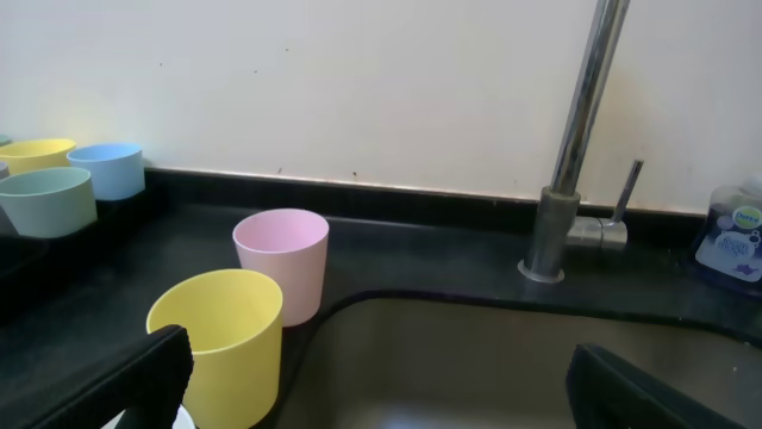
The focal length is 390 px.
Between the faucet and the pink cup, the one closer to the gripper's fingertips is the pink cup.
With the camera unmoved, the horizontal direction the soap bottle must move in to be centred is left.
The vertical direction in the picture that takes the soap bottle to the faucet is up.
